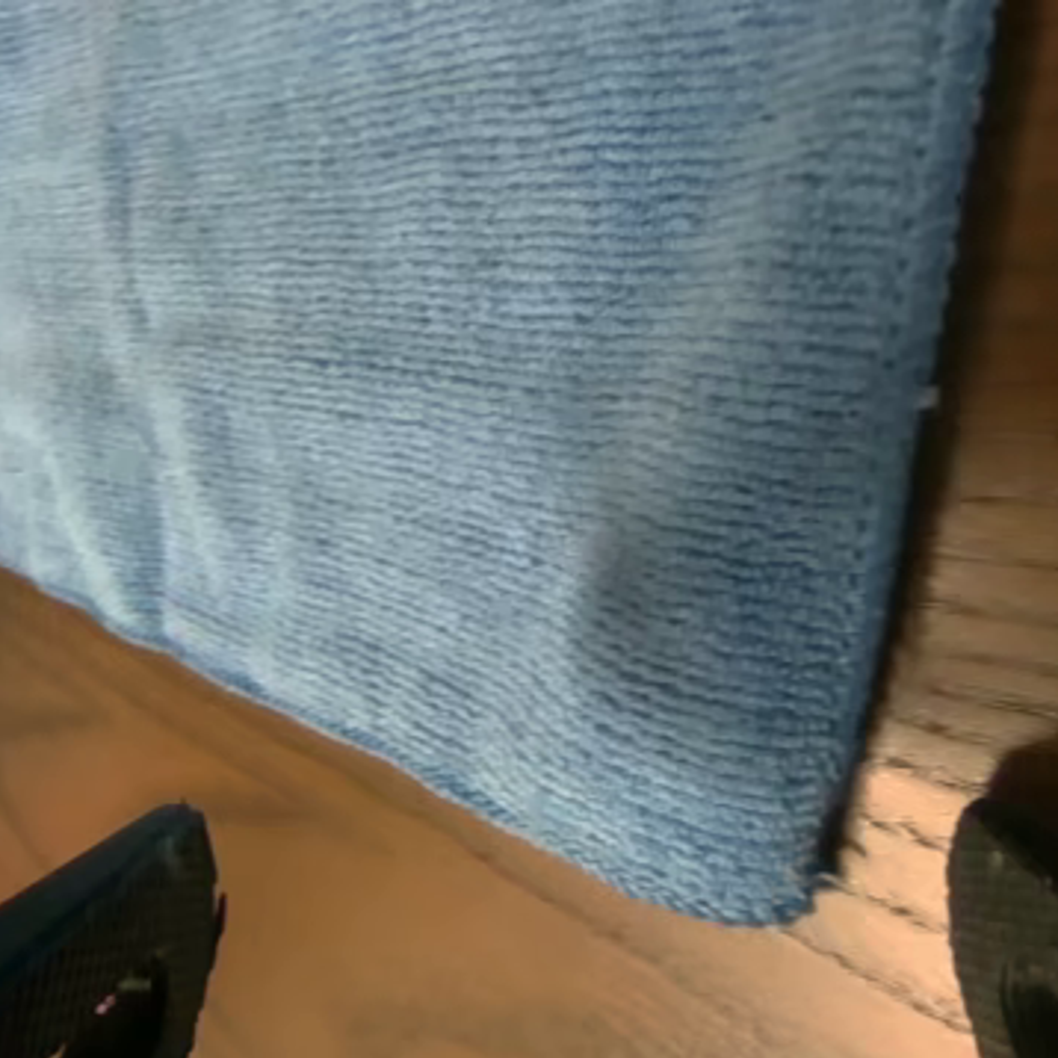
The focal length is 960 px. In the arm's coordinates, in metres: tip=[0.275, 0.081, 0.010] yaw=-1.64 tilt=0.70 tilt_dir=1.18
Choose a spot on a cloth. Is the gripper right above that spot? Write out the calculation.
Cloth: pixel (421, 297)
Where the gripper would land: (698, 790)
Error right in the picture ≈ -0.047 m
Error up in the picture ≈ 0.057 m
Picture right, in the arm's axes = (cos(yaw), sin(yaw)) = (cos(-1.64), sin(-1.64)) = (-0.069, -0.998)
Picture up, in the arm's axes = (-sin(yaw), cos(yaw)) = (0.998, -0.069)
Move = error right × picture right + error up × picture up = -0.047 × (-0.069, -0.998) + 0.057 × (0.998, -0.069) = (0.060, 0.043) m
Goal = tip + move = (0.275, 0.081) + (0.060, 0.043) = (0.335, 0.124) m
Length of the move = √(0.060² + 0.043²) = 0.074 m
Lined up (within 0.02 m)? 0.074 ≥ 0.02, so no
